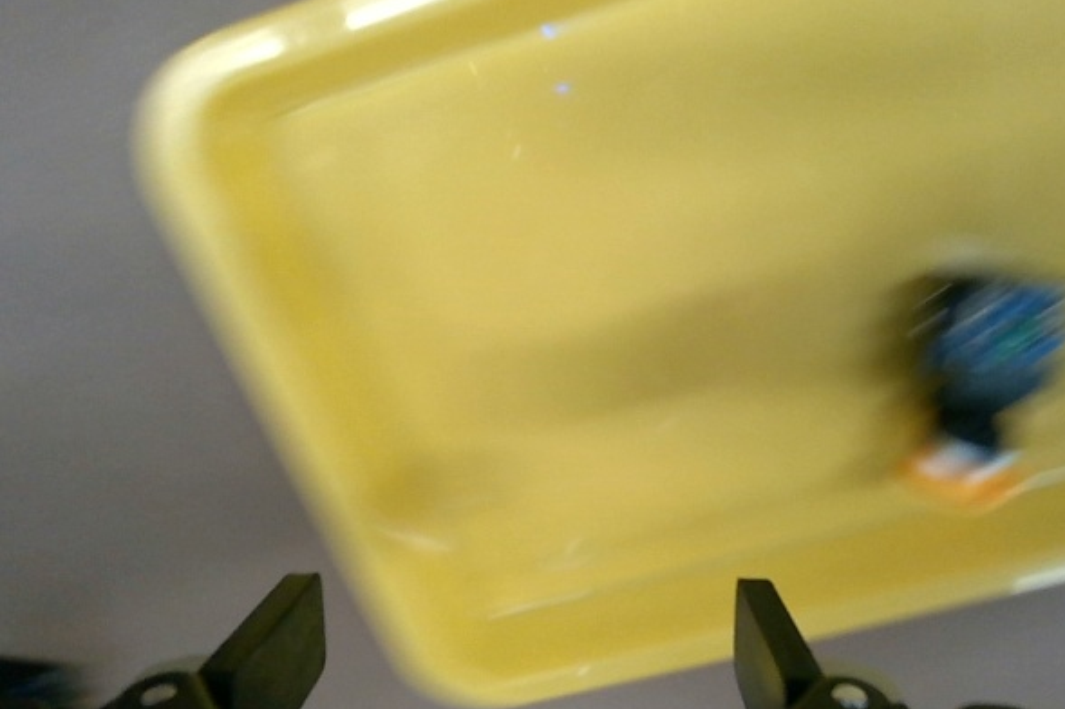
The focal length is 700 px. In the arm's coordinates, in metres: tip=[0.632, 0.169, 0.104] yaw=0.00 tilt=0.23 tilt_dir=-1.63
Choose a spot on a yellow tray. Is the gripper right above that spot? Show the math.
Yellow tray: pixel (595, 264)
Where the gripper would land: (554, 400)
Error right in the picture: about 0.016 m
Error up in the picture: about 0.053 m
Picture right, in the arm's axes = (cos(yaw), sin(yaw)) = (cos(0.00), sin(0.00)) = (1.000, 0.000)
Picture up, in the arm's axes = (-sin(yaw), cos(yaw)) = (0.000, 1.000)
Move = error right * picture right + error up * picture up = 0.016 * (1.000, 0.000) + 0.053 * (0.000, 1.000) = (0.016, 0.053) m
New position = tip + move = (0.632, 0.169) + (0.016, 0.053) = (0.648, 0.222) m
Distance to move = sqrt(0.016^2 + 0.053^2) = 0.055 m
Lined up (within 0.02 m)? 0.055 >= 0.02, so no
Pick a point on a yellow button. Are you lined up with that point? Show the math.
Yellow button: pixel (986, 366)
Where the gripper would land: (554, 400)
Error right in the picture: about 0.144 m
Error up in the picture: about 0.024 m
Picture right, in the arm's axes = (cos(yaw), sin(yaw)) = (cos(0.00), sin(0.00)) = (1.000, 0.000)
Picture up, in the arm's axes = (-sin(yaw), cos(yaw)) = (0.000, 1.000)
Move = error right * picture right + error up * picture up = 0.144 * (1.000, 0.000) + 0.024 * (0.000, 1.000) = (0.144, 0.024) m
New position = tip + move = (0.632, 0.169) + (0.144, 0.024) = (0.776, 0.193) m
Distance to move = sqrt(0.144^2 + 0.024^2) = 0.146 m
Lined up (within 0.02 m)? 0.146 >= 0.02, so no
